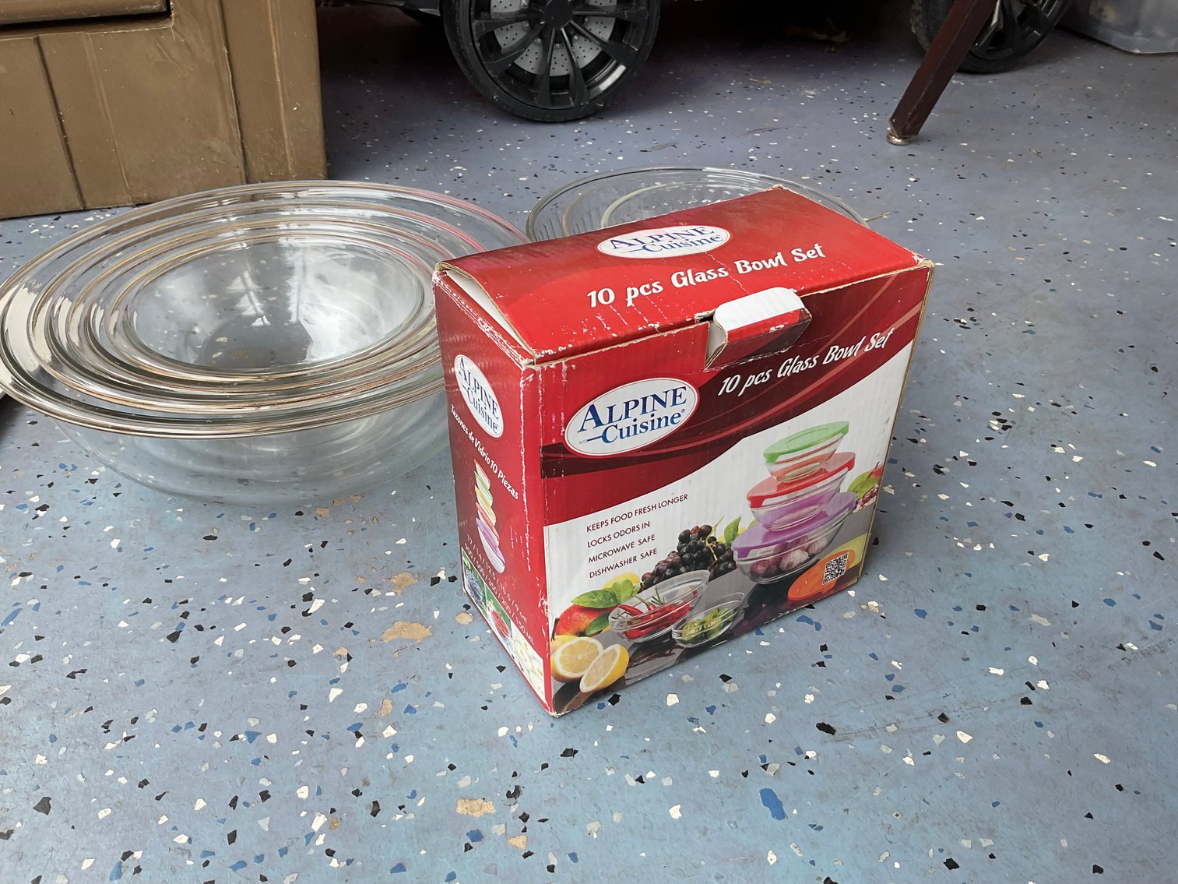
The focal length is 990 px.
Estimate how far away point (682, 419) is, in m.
0.409
